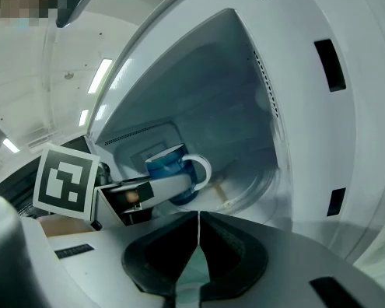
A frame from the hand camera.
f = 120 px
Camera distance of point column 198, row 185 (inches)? 6.9in
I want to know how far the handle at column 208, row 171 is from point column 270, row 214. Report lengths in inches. 3.7in
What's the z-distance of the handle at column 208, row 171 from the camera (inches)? 6.2in
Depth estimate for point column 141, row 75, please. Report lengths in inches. 3.0in
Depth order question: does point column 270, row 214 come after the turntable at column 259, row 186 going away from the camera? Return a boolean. false
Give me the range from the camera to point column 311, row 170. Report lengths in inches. 1.8in
